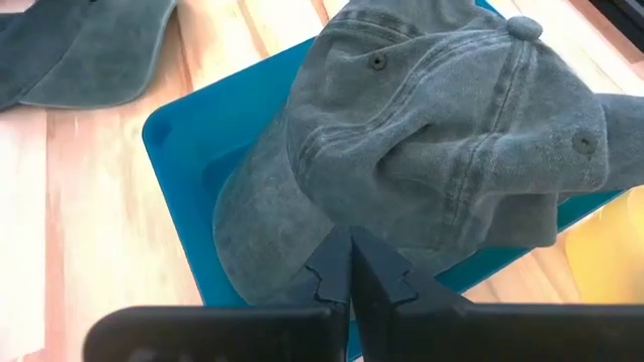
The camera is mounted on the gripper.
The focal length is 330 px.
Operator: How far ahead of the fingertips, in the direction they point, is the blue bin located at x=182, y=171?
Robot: The remaining forward travel before the fingers are even with the blue bin located at x=182, y=171 is 126mm.
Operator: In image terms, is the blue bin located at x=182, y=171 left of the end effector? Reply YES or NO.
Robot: YES
